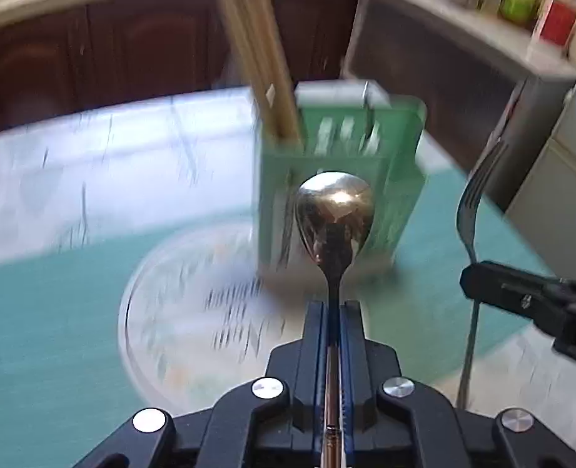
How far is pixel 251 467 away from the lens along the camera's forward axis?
0.203ft

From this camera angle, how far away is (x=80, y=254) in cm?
32.8

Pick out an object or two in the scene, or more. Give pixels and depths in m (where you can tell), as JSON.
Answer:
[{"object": "round printed mat", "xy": [196, 316], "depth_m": 0.303}, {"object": "counter", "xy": [32, 316], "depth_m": 0.280}, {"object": "spoon", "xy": [334, 213], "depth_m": 0.116}, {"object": "green utensil holder", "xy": [344, 164]}]

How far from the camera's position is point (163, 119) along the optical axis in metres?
0.47

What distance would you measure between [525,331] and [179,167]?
0.40 metres

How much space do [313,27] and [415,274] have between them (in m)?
0.87

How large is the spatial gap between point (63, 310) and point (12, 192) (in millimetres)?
191

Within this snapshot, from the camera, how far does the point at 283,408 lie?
78 mm

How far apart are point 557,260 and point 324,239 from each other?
75.8 centimetres

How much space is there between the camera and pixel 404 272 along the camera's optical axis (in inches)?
13.66

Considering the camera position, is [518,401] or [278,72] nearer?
[278,72]

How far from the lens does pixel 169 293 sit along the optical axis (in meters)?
0.31

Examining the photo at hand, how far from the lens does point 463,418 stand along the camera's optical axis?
0.230 ft

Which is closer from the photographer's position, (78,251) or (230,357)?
(230,357)

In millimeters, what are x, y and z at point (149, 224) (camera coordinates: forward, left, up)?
(361, 137, 8)

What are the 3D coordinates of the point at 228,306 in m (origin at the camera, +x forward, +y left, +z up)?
(0.311, 0.050, -0.060)

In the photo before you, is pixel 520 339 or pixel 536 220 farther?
pixel 536 220

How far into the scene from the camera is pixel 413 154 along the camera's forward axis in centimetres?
29.3
